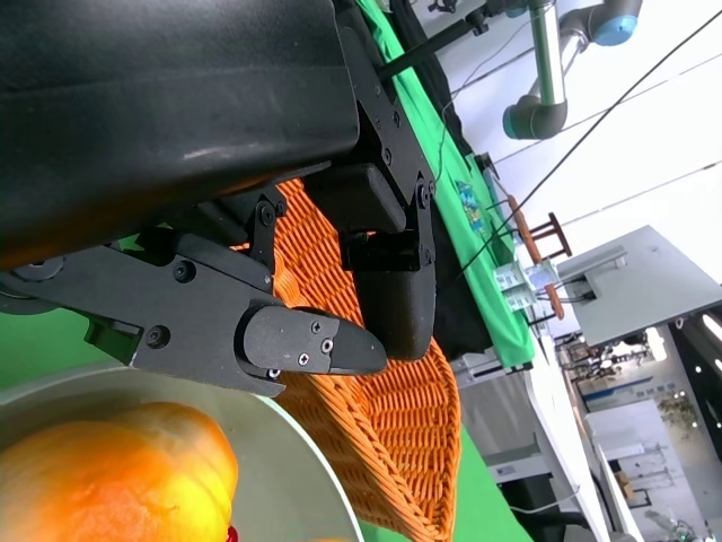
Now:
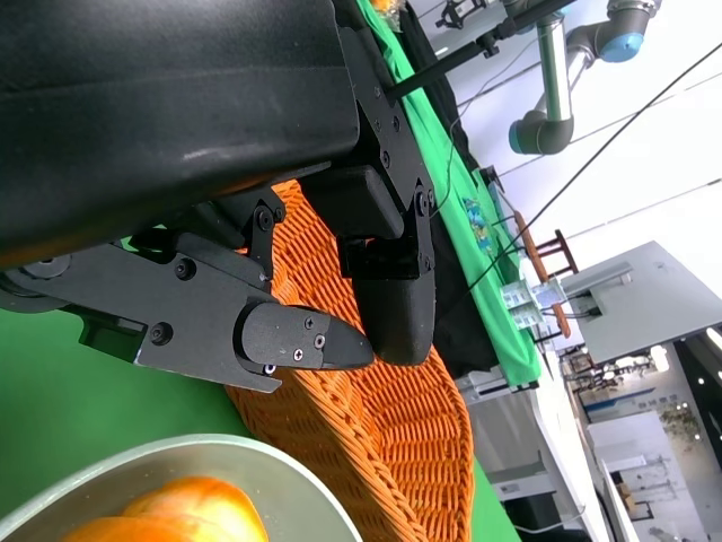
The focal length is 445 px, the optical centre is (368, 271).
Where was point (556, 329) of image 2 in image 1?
[550, 311]
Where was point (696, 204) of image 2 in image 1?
[691, 189]
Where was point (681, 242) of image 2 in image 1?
[677, 227]
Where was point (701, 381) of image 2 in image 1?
[698, 369]
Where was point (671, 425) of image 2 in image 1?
[669, 413]
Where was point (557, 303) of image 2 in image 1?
[550, 284]
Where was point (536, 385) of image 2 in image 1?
[530, 366]
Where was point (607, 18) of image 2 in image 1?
[601, 1]
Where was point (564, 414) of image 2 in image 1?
[559, 397]
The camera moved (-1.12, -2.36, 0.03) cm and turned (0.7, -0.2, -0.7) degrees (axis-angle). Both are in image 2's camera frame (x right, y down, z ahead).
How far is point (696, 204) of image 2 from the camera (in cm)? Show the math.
Match in image 1: (691, 189)
Lens distortion: small
Without the rotation = (691, 189) rotated by (-0.7, 0.2, 0.7) degrees = (694, 198)
Shift in y = 198 - 204 = -6 px, too small to triangulate
Estimated depth: about 180.0 cm
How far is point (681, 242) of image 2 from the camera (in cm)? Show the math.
Match in image 1: (677, 227)
Lens distortion: small
Without the rotation = (677, 227) rotated by (-0.7, 0.2, 0.7) degrees = (679, 236)
Shift in y = 236 - 242 = -6 px, too small to triangulate
Estimated depth: about 187.0 cm
